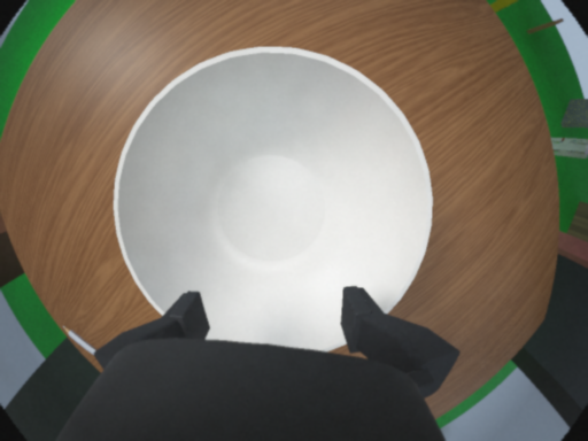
(1) Measure the straight-line distance from the point at (255, 291) to the pencil seen at (84, 342). Measure in centimetres. Leave out the unit.
Solution: 29.0
(2) nearer the camera? the pencil seen at (84, 342) or the bowl seen at (272, 195)
Solution: bowl
(3) What distance separates the point at (289, 317) from the camera in centimetres? Leave out the unit.
Solution: 12.4
(4) What is the depth value of the point at (283, 176) in centimetres? Leave out the unit.
Solution: 12.4
(5) What's the distance from my viewpoint to the point at (417, 98) in centimetres? Leave out the unit.
Solution: 11.8
(6) So how far away from us is the point at (255, 291) in this picture in centimetres? Leave out the unit.
Solution: 13.3
(7) camera to the point at (264, 326) distance pls
Measure in centimetres. Leave out the unit.
Solution: 12.0
